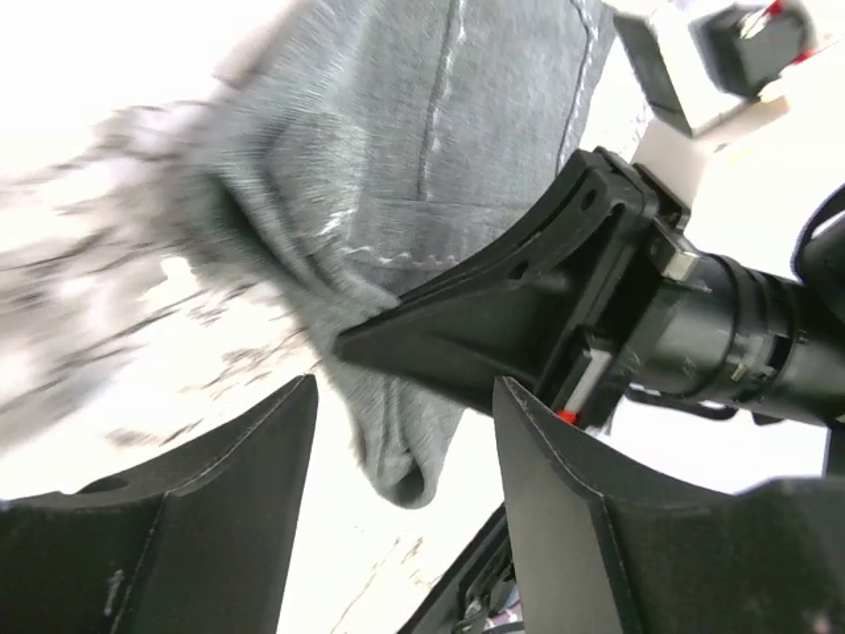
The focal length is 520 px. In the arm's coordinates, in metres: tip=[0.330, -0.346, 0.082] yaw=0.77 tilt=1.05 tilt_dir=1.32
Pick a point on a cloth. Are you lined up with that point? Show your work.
Cloth: pixel (398, 128)
Spot straight below the gripper: (254, 336)
Offset right in the image: about 0.082 m
Offset up in the image: about 0.066 m
Image right, in the arm's axes = (cos(yaw), sin(yaw)) = (cos(0.77), sin(0.77)) = (0.718, 0.696)
Image up, in the arm's axes = (-sin(yaw), cos(yaw)) = (-0.696, 0.718)
Move = offset right * image right + offset up * image up = 0.082 * (0.718, 0.696) + 0.066 * (-0.696, 0.718) = (0.013, 0.104) m
New position = tip + move = (0.330, -0.346) + (0.013, 0.104) = (0.343, -0.242) m
Distance to move = sqrt(0.013^2 + 0.104^2) = 0.105 m
Lined up (within 0.02 m)? 0.105 >= 0.02, so no
